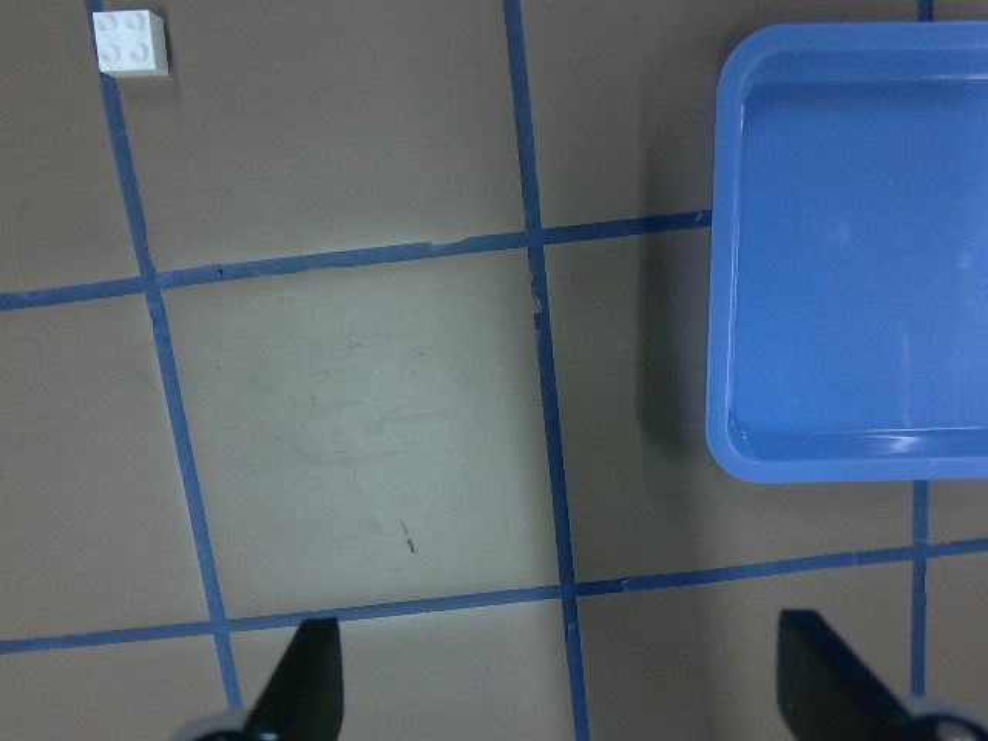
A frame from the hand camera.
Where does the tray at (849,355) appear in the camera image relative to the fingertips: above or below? above
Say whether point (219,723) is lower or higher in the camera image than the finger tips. lower
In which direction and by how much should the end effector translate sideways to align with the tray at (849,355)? 0.210 m right
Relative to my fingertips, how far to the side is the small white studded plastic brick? 0.223 m left
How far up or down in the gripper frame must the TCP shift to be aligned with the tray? 0.035 m up
